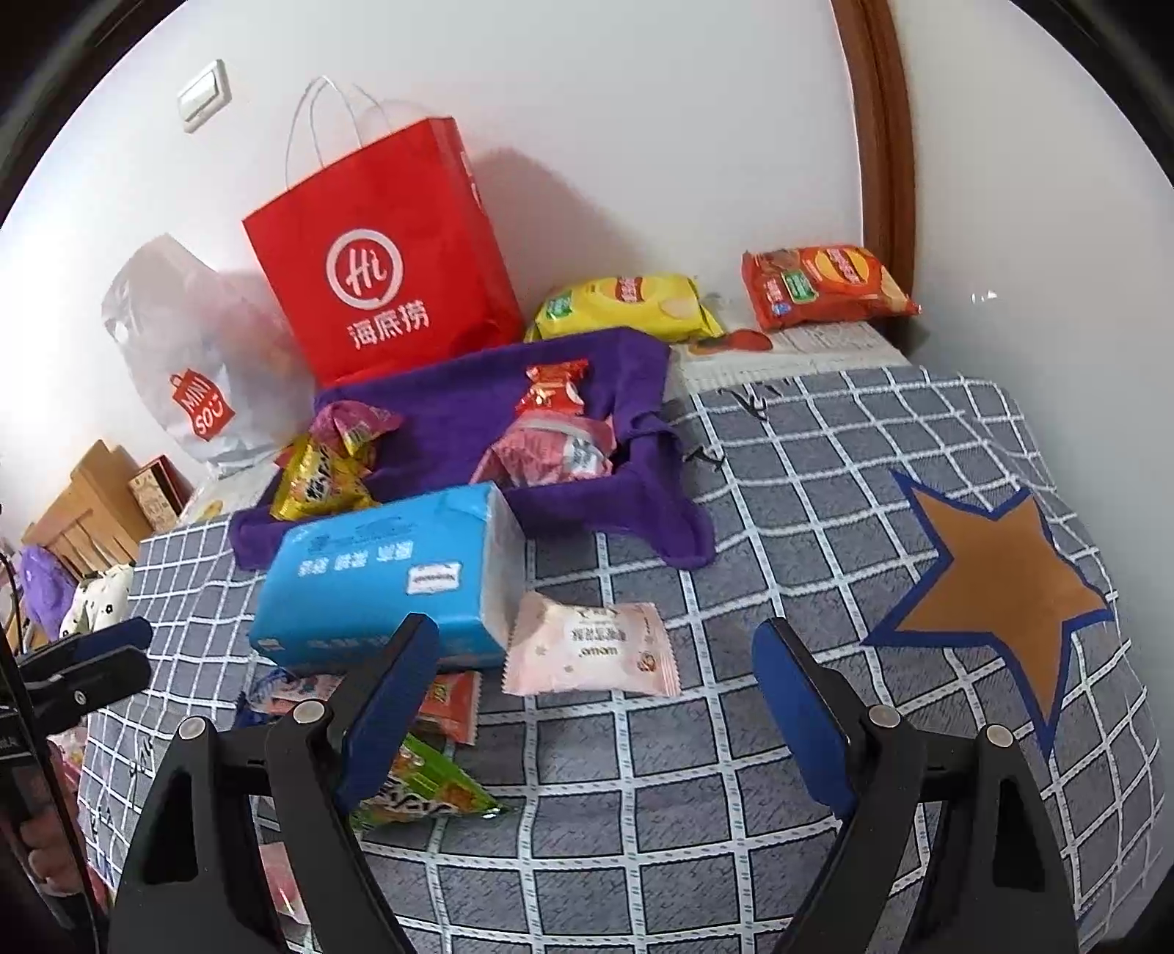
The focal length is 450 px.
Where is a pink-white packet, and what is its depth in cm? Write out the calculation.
Location: (560, 647)
Opposite edges: (509, 643), (670, 645)
Size in the image = √((670 - 509)² + (645 - 643)²) = 161 px
Actual size ≈ 7.4 cm
Distance from the camera = focal length · actual size / size in the image = 450 · 7.4 / 161 = 20.7 cm
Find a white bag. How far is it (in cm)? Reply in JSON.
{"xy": [218, 369], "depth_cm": 35.3}
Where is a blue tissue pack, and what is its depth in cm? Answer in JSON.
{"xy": [446, 555], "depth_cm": 19.9}
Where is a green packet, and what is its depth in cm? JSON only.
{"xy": [425, 783], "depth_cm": 14.2}
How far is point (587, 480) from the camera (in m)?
0.24
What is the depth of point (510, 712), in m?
0.20
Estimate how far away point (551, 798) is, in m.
0.16
